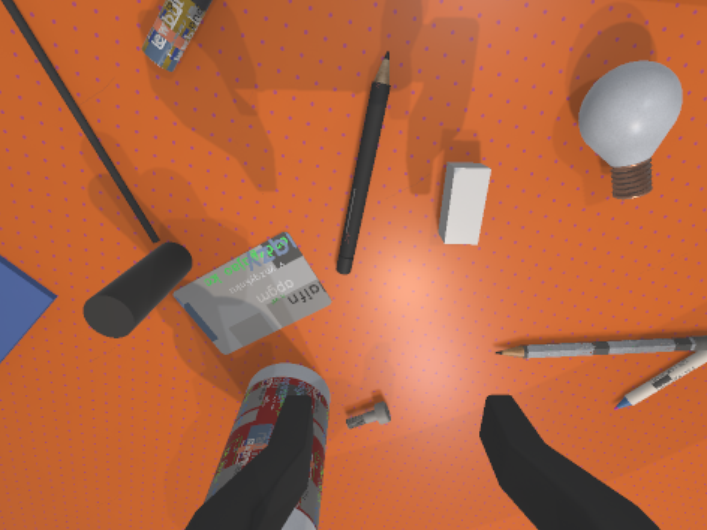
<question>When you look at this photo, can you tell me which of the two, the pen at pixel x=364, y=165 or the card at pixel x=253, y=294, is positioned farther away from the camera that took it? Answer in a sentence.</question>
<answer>Of the pen at pixel x=364, y=165 and the card at pixel x=253, y=294, the one farther from the camera is the card.</answer>
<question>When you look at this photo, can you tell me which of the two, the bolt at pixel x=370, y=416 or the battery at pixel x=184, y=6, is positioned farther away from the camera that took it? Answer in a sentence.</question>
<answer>Of the bolt at pixel x=370, y=416 and the battery at pixel x=184, y=6, the one farther from the camera is the bolt.</answer>
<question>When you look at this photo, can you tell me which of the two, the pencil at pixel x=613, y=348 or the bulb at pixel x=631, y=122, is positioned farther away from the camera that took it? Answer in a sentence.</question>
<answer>Of the pencil at pixel x=613, y=348 and the bulb at pixel x=631, y=122, the one farther from the camera is the pencil.</answer>
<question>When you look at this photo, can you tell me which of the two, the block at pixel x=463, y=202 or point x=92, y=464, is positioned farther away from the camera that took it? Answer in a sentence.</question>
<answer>Of the block at pixel x=463, y=202 and point x=92, y=464, the one farther from the camera is point x=92, y=464.</answer>
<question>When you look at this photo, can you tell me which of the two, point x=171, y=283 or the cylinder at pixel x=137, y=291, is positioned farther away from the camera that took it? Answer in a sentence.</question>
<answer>Of point x=171, y=283 and the cylinder at pixel x=137, y=291, the one farther from the camera is point x=171, y=283.</answer>
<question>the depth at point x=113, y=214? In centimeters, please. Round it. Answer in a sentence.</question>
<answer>Relative to the camera, point x=113, y=214 sits at a depth of 23 centimeters.</answer>
